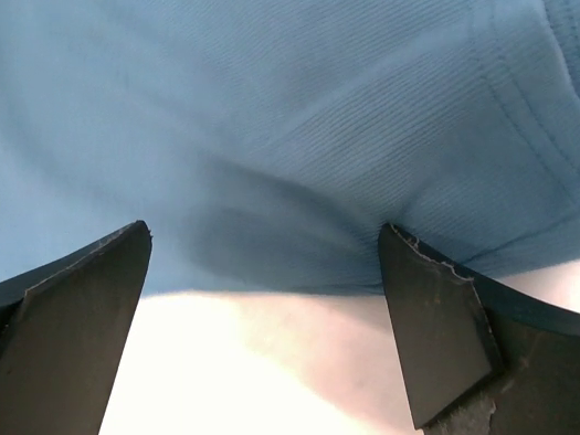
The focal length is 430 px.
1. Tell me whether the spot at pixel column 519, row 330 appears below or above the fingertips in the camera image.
The spot at pixel column 519, row 330 appears below the fingertips in the camera image.
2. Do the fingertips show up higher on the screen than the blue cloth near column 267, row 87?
No.
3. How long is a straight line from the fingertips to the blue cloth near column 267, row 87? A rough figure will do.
Something like 5 cm.
